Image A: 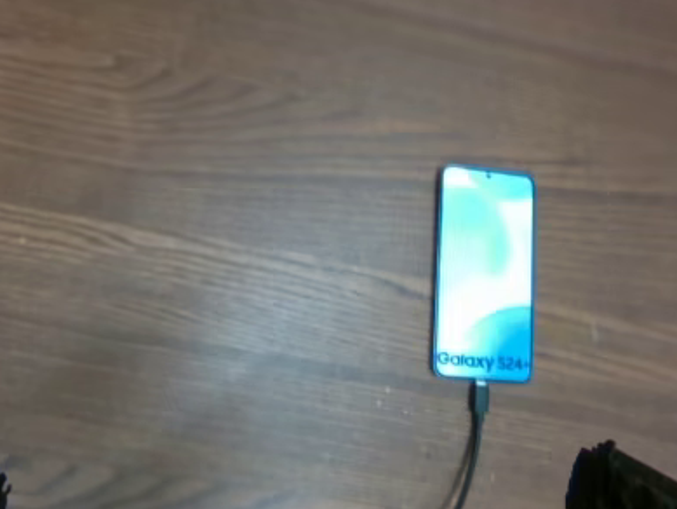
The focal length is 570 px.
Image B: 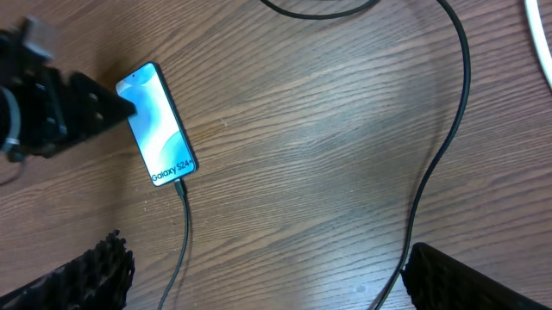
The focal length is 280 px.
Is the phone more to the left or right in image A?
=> right
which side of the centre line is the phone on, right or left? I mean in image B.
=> left
